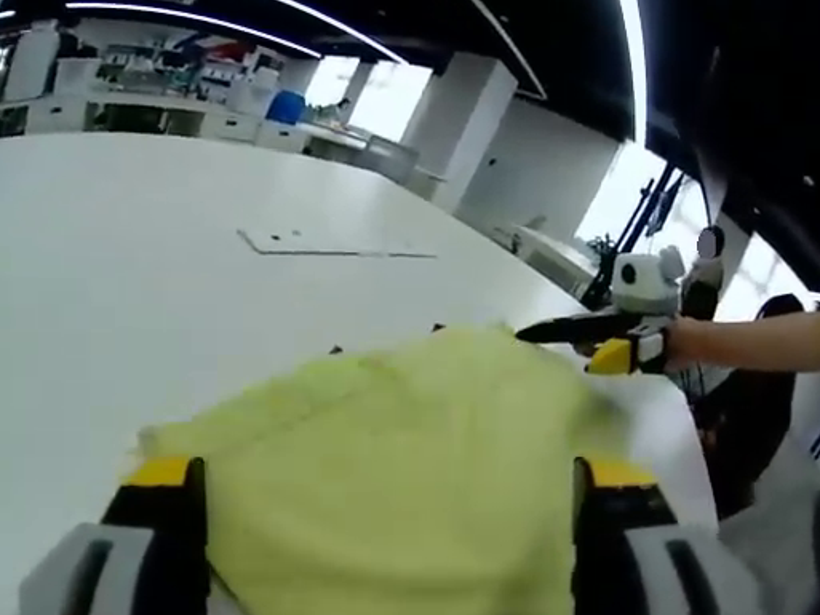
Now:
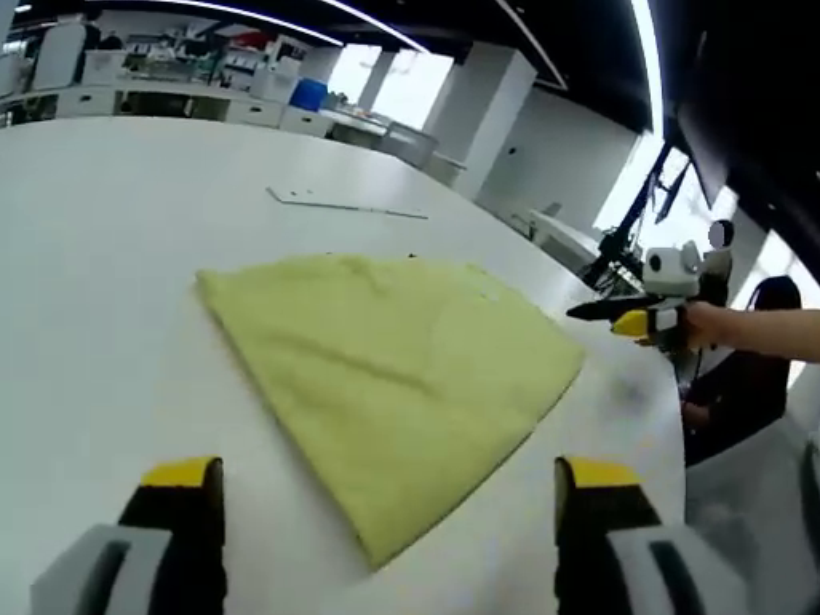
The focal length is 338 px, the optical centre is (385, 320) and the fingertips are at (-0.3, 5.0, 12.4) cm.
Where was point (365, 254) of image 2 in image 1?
[385, 343]
